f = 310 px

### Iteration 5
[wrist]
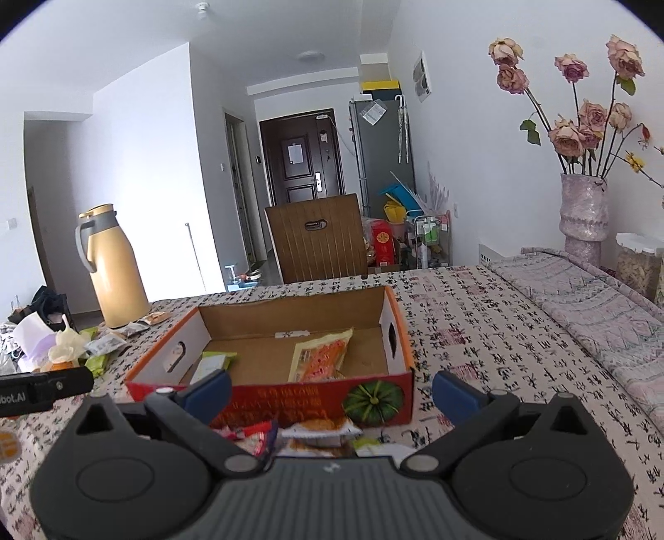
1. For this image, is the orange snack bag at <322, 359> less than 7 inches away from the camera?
No.
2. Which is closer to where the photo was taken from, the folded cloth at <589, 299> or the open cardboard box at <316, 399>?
The open cardboard box.
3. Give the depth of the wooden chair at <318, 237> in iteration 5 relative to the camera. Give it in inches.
49.2 inches.

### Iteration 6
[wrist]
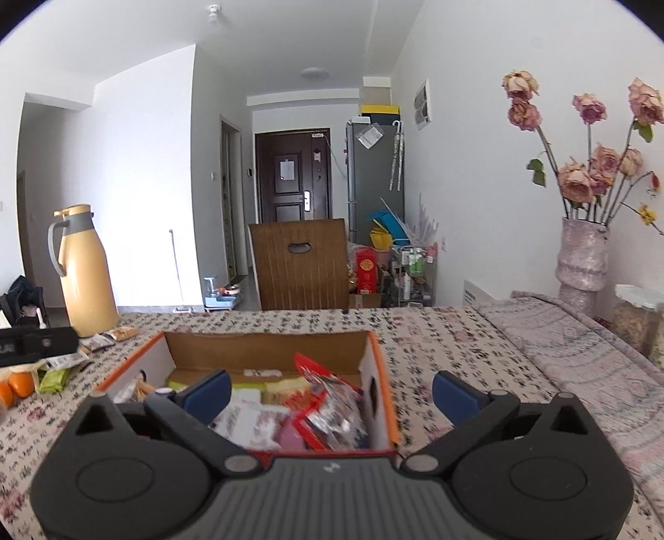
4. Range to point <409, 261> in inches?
76.5 inches.
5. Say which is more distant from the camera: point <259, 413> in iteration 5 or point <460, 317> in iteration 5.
Point <460, 317> in iteration 5.
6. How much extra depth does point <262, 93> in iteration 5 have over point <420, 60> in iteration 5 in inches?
83.7 inches.
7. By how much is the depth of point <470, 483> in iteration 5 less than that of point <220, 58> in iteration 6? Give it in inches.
91.6 inches.
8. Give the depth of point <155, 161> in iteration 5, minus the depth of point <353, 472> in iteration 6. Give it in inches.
92.2 inches.
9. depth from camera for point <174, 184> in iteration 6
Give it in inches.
94.6 inches.
